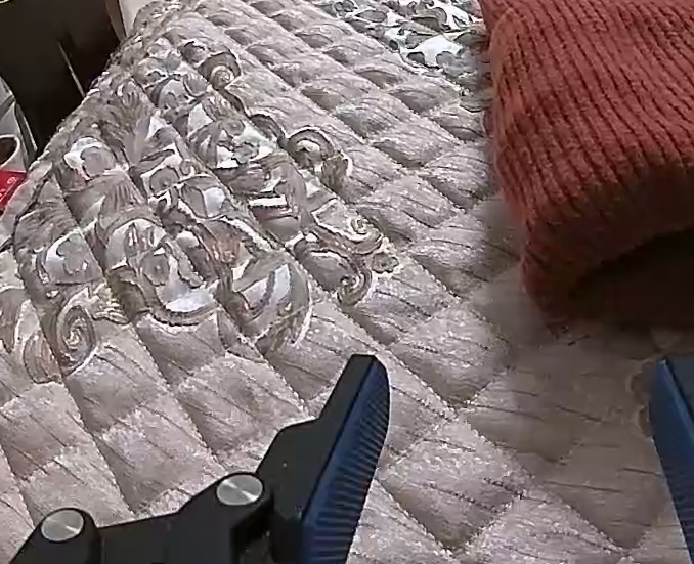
**Question:** Tell me: point (x=308, y=314) or point (x=88, y=3), which is nearer the camera?
**Answer:** point (x=308, y=314)

**Question:** Tell me: point (x=625, y=356) or point (x=380, y=392), which is nearer the camera?
**Answer:** point (x=380, y=392)

**Question:** Tell me: point (x=80, y=225) or point (x=404, y=463), which is nearer the camera?
**Answer:** point (x=404, y=463)

**Question:** Depth to point (x=595, y=17), please. [inches] Leave out the unit.
**Answer:** 8

**Question:** How much distance lies between point (x=80, y=225) and point (x=308, y=314), point to point (inches)? Leave out the unit.
**Answer:** 4

**Question:** How far is point (x=404, y=463) away from point (x=380, y=392) (inches)? Leave out the unit.
**Answer:** 2

**Question:** what's the real distance point (x=595, y=17) to point (x=625, y=356)
[inches] Leave out the unit.
**Answer:** 5

